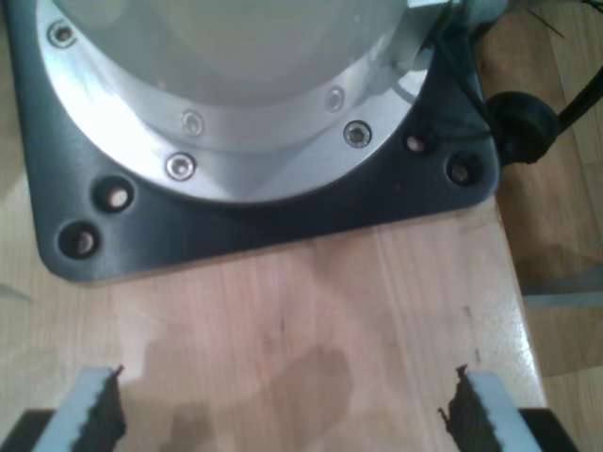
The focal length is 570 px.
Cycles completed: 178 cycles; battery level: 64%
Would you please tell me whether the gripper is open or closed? It is open.
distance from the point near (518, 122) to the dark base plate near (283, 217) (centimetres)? 8.1 cm
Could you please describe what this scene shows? A round, silvery metal base is bolted to a dark plate with rounded corners, which sits on a pale wooden surface. Black cables run down at the upper right, beside the edge of the wood. Two gripper fingers reach in from the bottom corners, with nothing between them but bare wood.
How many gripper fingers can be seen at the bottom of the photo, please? There are two gripper fingers in view.
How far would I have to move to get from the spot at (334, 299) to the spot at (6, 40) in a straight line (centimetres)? 13.5 cm
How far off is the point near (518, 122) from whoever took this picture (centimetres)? 18.6 cm
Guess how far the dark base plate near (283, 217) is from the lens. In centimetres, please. 18.3 cm
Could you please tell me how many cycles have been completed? 178 cycles have been completed.
